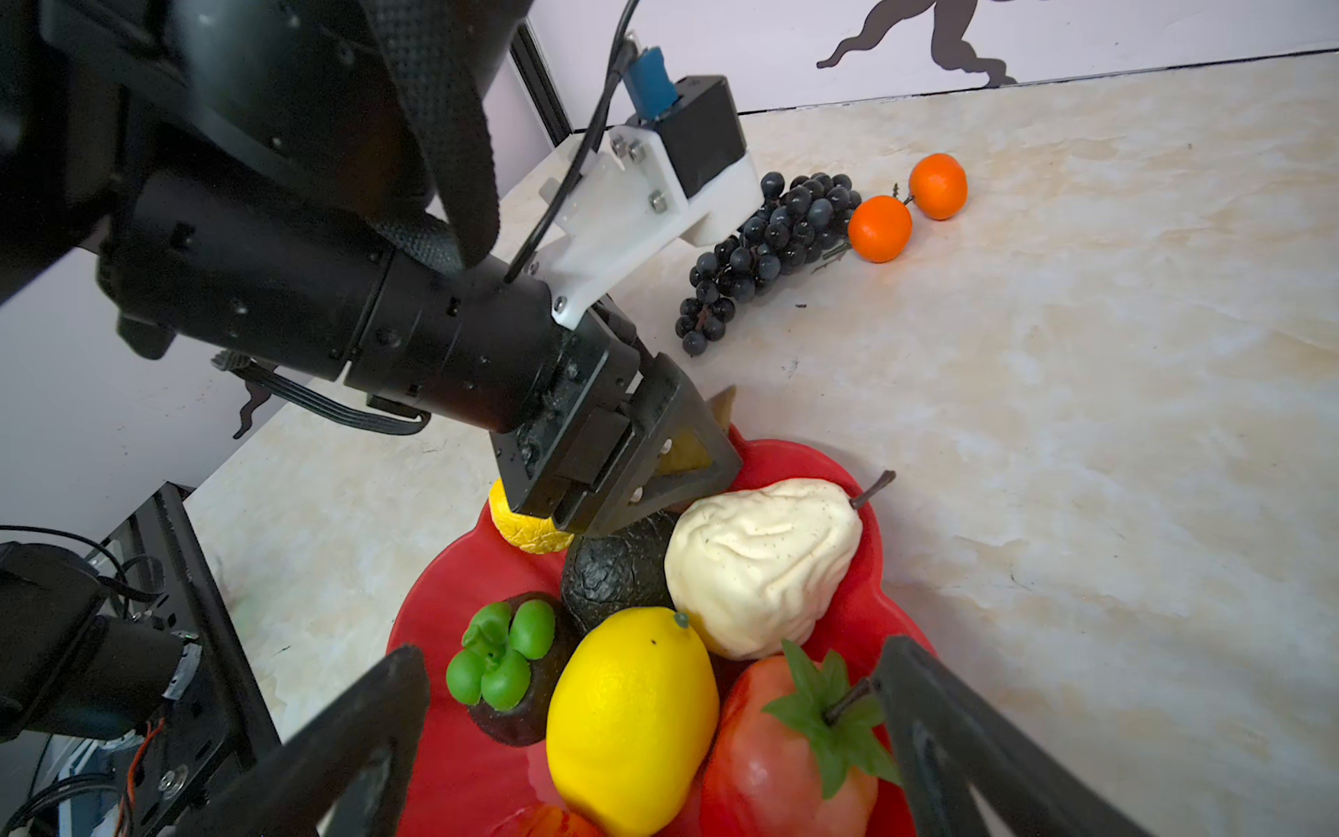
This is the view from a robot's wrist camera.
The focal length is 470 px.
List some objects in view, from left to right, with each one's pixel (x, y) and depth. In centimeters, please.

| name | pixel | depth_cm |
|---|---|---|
| red plate | [464, 782] | 22.2 |
| dark green avocado | [525, 724] | 20.9 |
| dark green avocado | [602, 577] | 22.2 |
| yellow fruit | [632, 716] | 16.7 |
| red tomato | [761, 778] | 14.9 |
| black grape bunch | [799, 226] | 35.6 |
| small orange fruit | [880, 229] | 33.2 |
| small orange fruit | [938, 186] | 33.4 |

